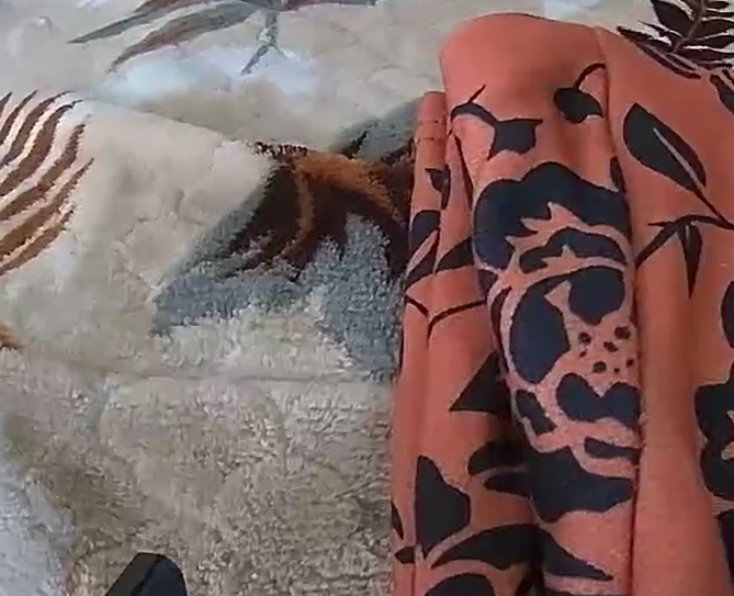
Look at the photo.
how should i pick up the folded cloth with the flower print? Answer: grip it gently across all its layers and lift slowly so it doesn't unfold.
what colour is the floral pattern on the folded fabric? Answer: black or very dark navy
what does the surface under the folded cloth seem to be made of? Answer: soft, fluffy plush fabric
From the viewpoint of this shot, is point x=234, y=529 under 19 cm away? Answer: yes
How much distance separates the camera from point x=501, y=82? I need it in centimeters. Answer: Roughly 14.7 cm.
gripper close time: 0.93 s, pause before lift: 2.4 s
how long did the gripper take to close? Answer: 0.93 s
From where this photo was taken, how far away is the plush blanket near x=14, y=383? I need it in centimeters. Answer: That's 15.1 cm.
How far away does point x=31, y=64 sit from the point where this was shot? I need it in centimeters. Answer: About 29.4 cm from the camera.
